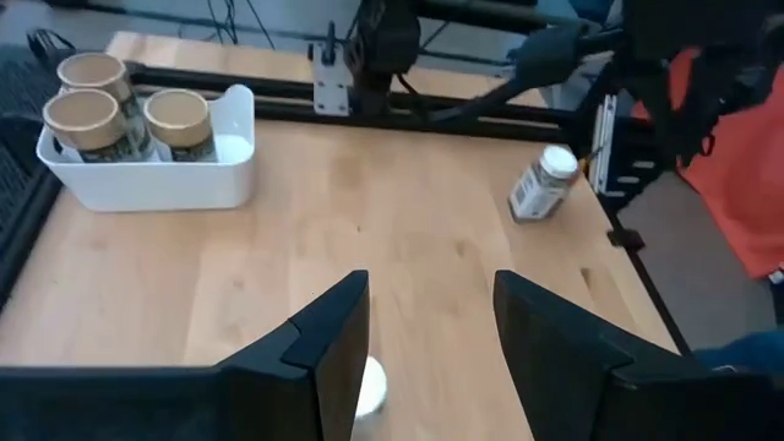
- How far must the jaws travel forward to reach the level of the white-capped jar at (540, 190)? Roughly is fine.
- 40 centimeters.
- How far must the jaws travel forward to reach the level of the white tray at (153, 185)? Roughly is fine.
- 30 centimeters.
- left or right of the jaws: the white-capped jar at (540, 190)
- Right.
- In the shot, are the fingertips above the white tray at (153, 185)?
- No.
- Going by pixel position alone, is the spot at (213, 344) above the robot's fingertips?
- No.
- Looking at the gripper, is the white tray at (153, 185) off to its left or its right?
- Left.
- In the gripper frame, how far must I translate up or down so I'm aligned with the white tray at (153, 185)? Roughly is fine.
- 5 centimeters down.
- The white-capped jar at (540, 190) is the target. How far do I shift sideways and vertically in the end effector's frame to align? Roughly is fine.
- 17 centimeters to the right, 8 centimeters down.
